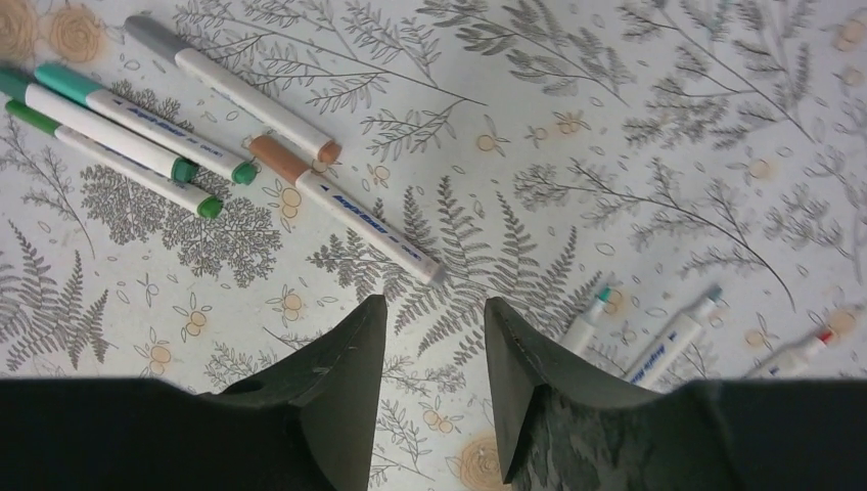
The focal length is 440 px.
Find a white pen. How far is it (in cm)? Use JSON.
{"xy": [293, 169], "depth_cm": 22.7}
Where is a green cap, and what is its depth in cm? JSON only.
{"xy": [28, 115], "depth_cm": 23.6}
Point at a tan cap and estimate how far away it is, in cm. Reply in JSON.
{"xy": [266, 147], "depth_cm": 22.8}
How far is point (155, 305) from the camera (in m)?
0.263
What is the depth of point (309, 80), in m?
0.227
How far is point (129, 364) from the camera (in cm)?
27.3
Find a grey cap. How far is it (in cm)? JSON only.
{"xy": [145, 30], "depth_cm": 22.8}
